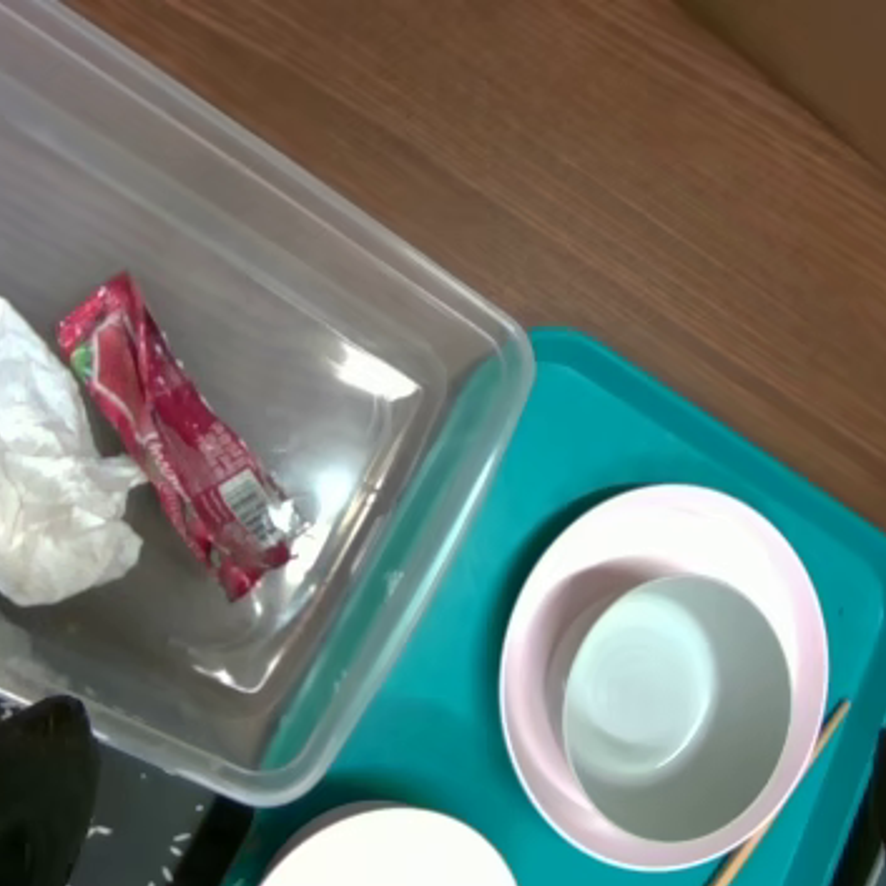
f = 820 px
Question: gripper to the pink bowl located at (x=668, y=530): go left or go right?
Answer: right

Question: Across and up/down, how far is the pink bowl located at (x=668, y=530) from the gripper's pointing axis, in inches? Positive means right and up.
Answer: [3.6, -5.8]

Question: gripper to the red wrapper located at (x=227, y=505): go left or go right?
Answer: left

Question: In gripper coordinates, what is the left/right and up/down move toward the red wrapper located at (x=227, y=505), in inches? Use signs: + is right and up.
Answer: [-4.3, -3.8]

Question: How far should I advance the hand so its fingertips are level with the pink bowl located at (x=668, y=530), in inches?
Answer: 11.3

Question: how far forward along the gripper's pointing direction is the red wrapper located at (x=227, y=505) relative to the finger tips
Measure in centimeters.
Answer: 22.3

